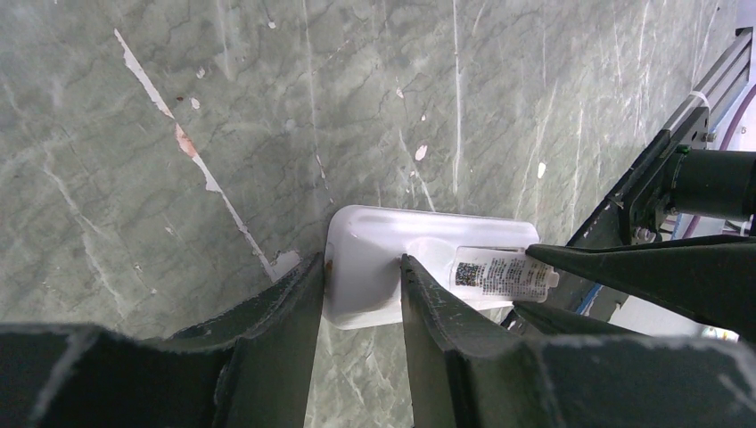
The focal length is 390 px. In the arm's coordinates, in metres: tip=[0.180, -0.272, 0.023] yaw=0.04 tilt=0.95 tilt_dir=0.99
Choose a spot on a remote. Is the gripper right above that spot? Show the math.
Remote: at (357, 250)
Spot straight below the gripper: (361, 261)
Offset right in the picture ≈ -0.002 m
Offset up in the picture ≈ 0.004 m
Picture right, in the arm's axes = (cos(yaw), sin(yaw)) = (cos(0.04), sin(0.04)) = (0.999, 0.040)
Picture up, in the arm's axes = (-sin(yaw), cos(yaw)) = (-0.040, 0.999)
Move = offset right * picture right + offset up * picture up = -0.002 * (0.999, 0.040) + 0.004 * (-0.040, 0.999) = (-0.002, 0.004) m
Goal = tip + move = (0.180, -0.272) + (-0.002, 0.004) = (0.178, -0.268) m
Distance to move = sqrt((-0.002)^2 + 0.004^2) = 0.004 m
Lined up (within 0.02 m)? 0.004 < 0.02, so yes
